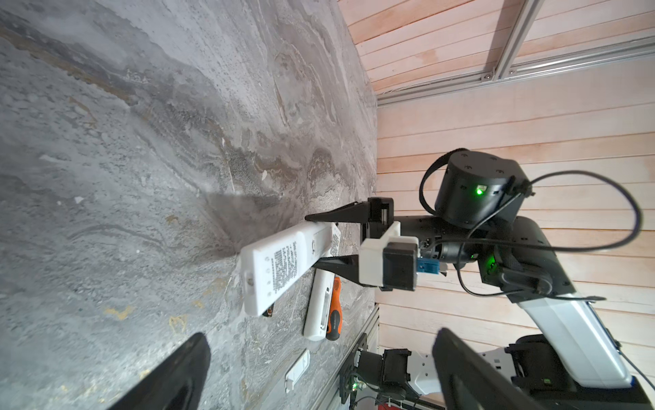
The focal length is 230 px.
> Am I, at my fingertips, closer than 0.5 meters to the screwdriver?
Yes.
